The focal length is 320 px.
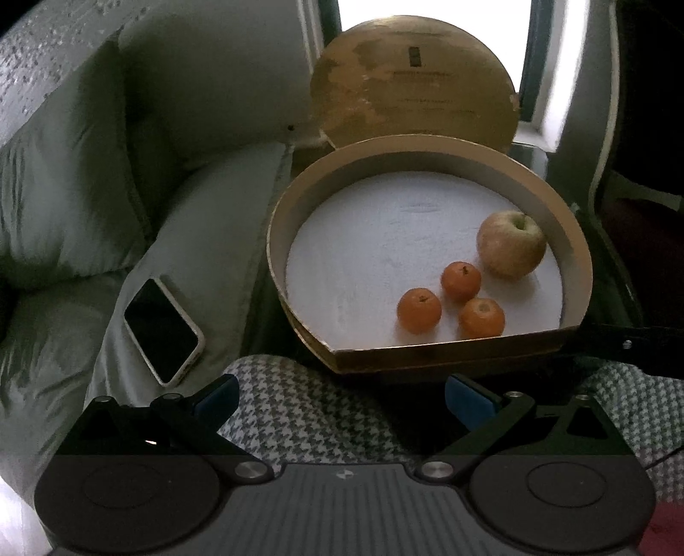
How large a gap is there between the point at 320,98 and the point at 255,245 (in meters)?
0.274

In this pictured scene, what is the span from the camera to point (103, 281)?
20.48 inches

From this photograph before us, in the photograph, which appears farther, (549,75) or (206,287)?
(549,75)

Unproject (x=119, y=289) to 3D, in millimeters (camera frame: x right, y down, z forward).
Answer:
(-448, -21, 508)

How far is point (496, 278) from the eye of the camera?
1.106 feet

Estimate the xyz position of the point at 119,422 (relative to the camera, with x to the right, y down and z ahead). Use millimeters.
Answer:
(-65, 35, 69)

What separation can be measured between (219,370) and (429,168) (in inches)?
15.77

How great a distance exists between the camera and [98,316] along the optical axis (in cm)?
48.2

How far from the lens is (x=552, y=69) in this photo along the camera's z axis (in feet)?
1.433

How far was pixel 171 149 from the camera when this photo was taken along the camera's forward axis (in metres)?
0.571

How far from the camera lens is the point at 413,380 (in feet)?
0.949

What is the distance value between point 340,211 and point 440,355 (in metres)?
0.249

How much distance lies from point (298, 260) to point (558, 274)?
32.6 centimetres

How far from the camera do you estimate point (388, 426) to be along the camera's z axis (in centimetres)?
27.1

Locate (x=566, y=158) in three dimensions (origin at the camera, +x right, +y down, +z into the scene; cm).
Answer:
(47.1, -30.2, 50.7)

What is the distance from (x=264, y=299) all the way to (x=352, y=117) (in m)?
0.314

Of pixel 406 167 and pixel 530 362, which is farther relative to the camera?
pixel 406 167

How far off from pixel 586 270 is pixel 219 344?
41.8 cm

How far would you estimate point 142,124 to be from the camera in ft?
1.592

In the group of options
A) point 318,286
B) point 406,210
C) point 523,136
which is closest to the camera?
point 318,286

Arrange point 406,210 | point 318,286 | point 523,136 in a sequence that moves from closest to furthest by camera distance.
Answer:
point 318,286
point 406,210
point 523,136

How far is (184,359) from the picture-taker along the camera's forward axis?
12.81 inches

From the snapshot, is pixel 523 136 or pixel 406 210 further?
pixel 523 136
